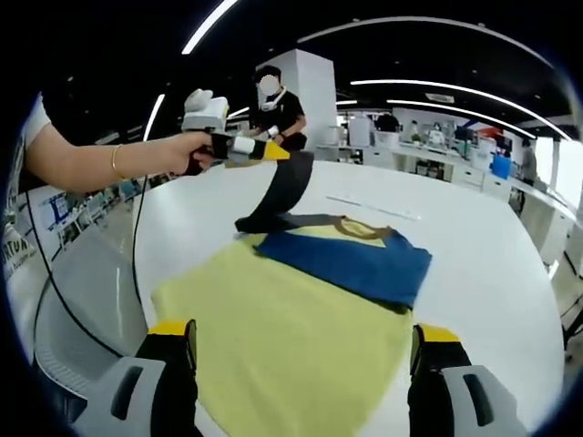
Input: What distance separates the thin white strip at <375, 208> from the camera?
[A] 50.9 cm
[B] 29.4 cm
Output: A
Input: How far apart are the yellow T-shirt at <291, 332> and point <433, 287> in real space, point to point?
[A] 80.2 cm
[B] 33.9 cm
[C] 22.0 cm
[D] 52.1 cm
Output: C
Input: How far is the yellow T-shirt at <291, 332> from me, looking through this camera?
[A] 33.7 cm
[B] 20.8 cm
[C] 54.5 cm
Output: B
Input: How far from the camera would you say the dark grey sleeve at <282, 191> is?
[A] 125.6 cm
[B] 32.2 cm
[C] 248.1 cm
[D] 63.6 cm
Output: B
